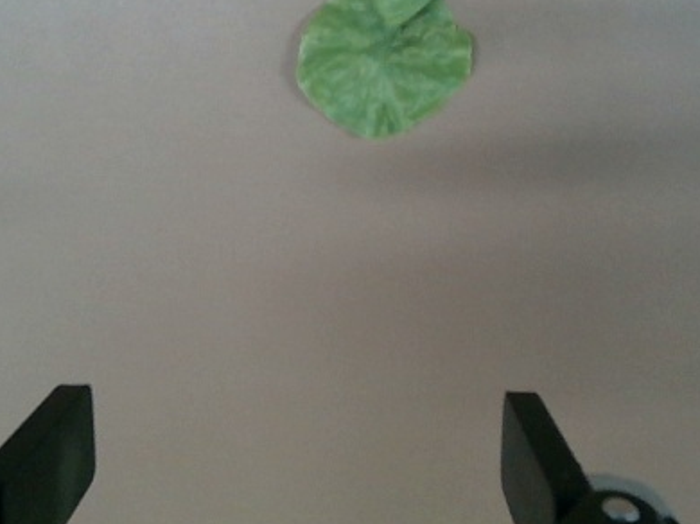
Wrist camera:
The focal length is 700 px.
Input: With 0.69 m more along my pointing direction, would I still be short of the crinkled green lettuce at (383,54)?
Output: No.
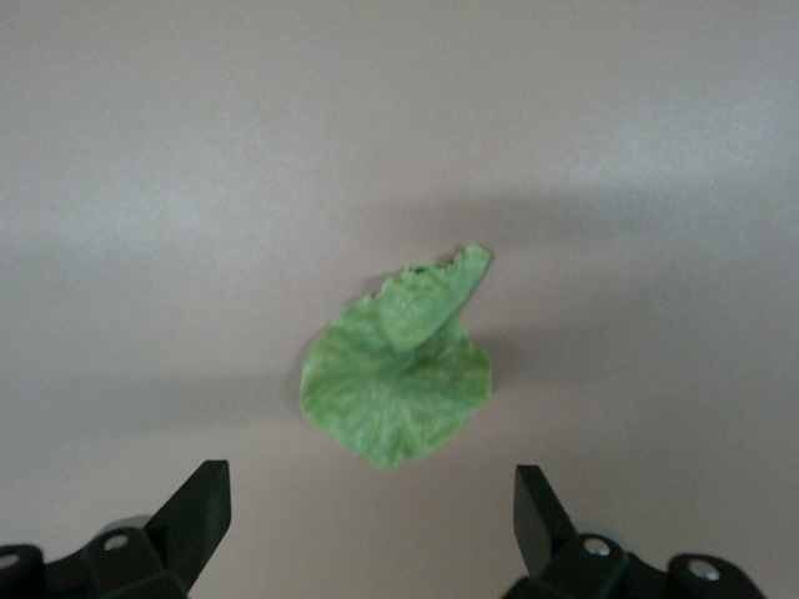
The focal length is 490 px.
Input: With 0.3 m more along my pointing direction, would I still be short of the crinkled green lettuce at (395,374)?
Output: No.
